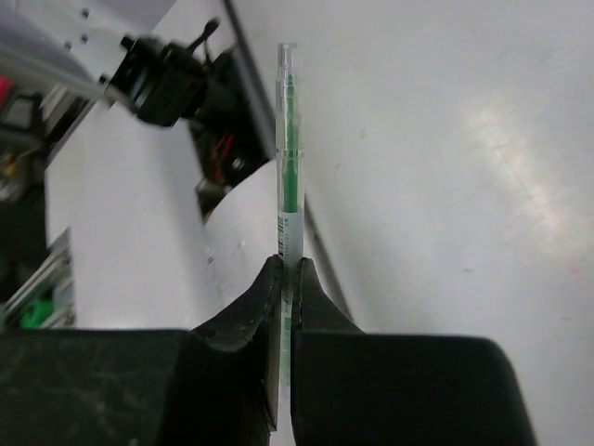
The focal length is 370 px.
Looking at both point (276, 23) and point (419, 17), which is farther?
point (276, 23)

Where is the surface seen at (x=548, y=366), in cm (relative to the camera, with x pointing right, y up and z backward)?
(16.4, -9.9, -24.4)

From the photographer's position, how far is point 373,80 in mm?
366

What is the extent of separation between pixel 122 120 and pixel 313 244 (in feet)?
1.618

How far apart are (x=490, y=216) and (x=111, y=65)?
0.371m

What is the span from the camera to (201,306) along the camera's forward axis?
1.498 feet

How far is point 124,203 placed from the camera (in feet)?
1.998

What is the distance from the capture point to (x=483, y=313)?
27.2cm

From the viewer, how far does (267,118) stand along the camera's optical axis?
0.443 metres

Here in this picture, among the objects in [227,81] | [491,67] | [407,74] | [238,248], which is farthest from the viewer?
[227,81]

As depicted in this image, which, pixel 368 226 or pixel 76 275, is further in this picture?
pixel 76 275

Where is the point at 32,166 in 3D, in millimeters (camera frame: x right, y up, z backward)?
(-1640, 322, -2163)

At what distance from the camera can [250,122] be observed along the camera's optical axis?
450mm

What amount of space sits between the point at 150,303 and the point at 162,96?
0.298m

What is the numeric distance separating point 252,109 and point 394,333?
1.008ft

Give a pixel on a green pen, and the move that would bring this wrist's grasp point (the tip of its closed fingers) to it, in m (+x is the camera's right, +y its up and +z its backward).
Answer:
(289, 158), offset (0.000, 0.040, 0.025)

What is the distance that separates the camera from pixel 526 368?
25.0 cm

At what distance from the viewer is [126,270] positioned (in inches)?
22.46
